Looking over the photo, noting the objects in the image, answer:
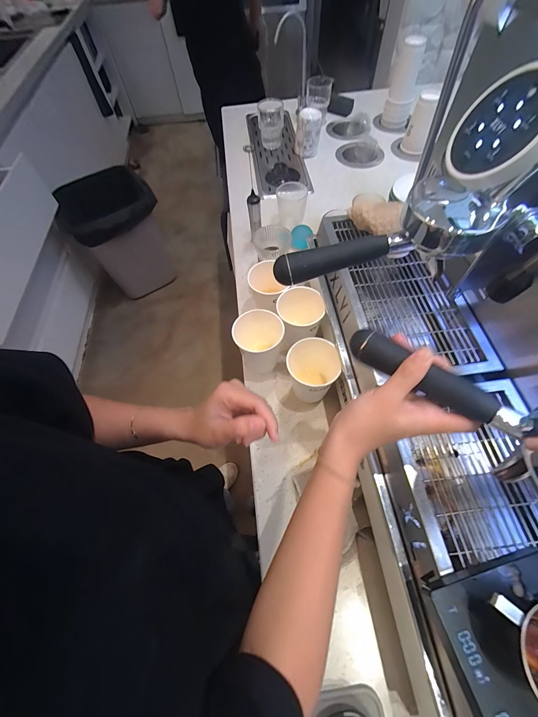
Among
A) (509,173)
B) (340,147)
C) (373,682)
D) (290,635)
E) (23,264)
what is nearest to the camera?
(290,635)

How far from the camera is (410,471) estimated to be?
1.077ft

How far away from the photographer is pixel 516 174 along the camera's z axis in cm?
26.2

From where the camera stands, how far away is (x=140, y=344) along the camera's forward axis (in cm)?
155.0

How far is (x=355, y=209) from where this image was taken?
1.617ft

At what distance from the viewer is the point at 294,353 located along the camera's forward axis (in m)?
0.53

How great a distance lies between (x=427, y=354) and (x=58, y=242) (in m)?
1.67

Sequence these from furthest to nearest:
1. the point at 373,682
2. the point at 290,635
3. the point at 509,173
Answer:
the point at 373,682 > the point at 509,173 > the point at 290,635

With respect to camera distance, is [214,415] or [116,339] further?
[116,339]

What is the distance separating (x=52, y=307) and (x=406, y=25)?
2.26m

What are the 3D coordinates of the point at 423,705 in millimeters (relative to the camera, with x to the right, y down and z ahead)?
(184, 414, 346)

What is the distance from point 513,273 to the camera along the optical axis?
0.25 metres

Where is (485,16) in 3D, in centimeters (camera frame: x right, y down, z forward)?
(24.6, -38.9, 32.9)

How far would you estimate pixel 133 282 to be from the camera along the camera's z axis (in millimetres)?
1602

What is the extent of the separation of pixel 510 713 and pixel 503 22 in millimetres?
656

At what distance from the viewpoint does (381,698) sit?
1.156 feet

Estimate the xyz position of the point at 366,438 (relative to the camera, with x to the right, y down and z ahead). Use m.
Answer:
(0.082, 0.067, 0.243)

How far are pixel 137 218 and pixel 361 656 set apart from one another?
1.56 m

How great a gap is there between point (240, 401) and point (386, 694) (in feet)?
1.36

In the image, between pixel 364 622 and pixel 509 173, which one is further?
pixel 364 622

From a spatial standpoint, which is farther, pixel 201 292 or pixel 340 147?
pixel 201 292

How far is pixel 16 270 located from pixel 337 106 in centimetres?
163.4

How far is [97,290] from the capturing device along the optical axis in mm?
1590
